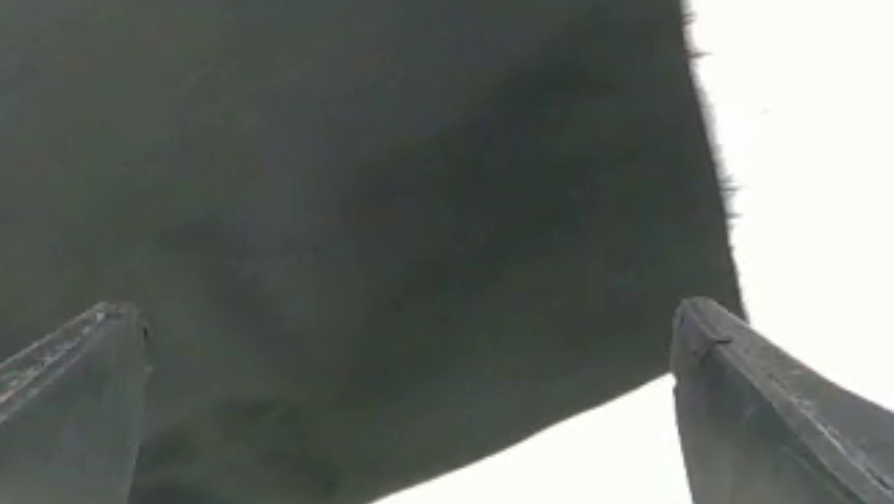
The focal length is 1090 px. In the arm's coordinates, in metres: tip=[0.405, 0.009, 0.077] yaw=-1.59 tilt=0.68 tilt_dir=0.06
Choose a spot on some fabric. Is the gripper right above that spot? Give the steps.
Fabric: pixel (253, 20)
Spot straight below the gripper: (436, 228)
Error right in the image ≈ -0.033 m
Error up in the image ≈ 0.039 m
Image right, in the arm's axes = (cos(yaw), sin(yaw)) = (cos(-1.59), sin(-1.59)) = (-0.019, -1.000)
Image up, in the arm's axes = (-sin(yaw), cos(yaw)) = (1.000, -0.019)
Move = error right * image right + error up * image up = -0.033 * (-0.019, -1.000) + 0.039 * (1.000, -0.019) = (0.040, 0.032) m
Goal = tip + move = (0.405, 0.009) + (0.040, 0.032) = (0.445, 0.041) m
Length of the move = sqrt(0.040^2 + 0.032^2) = 0.051 m
Lined up (within 0.02 m)? 0.051 >= 0.02, so no
